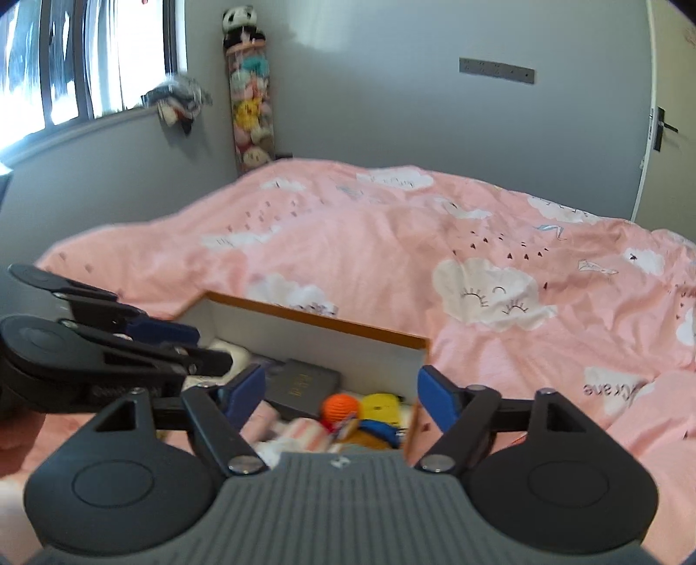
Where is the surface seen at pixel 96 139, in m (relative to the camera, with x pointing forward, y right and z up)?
(1.066, -1.139, 0.713)

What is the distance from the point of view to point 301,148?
201.6 centimetres

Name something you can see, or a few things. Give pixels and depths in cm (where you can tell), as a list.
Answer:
- door (666, 131)
- pink cloud-print duvet (479, 261): 54.5 cm
- ball (342, 407): 34.2 cm
- booklet (305, 385): 38.2 cm
- window (65, 65)

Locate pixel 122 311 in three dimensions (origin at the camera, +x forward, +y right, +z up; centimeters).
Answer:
(16.9, -13.7, -1.2)

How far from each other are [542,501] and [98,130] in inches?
68.65

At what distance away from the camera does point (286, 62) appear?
169.2cm

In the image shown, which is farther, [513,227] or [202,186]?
[202,186]

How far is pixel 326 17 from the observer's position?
1.448 m

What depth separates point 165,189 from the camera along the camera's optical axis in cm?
156.5

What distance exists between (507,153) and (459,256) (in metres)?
1.434

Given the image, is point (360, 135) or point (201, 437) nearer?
point (201, 437)

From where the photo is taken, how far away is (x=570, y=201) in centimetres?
151.3

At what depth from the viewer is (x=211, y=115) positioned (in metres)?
1.715

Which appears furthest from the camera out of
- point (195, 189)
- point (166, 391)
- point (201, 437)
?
point (195, 189)

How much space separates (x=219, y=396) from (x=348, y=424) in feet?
0.777

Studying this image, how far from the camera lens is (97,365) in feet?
0.316

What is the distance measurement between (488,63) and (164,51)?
1.879 meters

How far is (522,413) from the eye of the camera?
7.9 centimetres
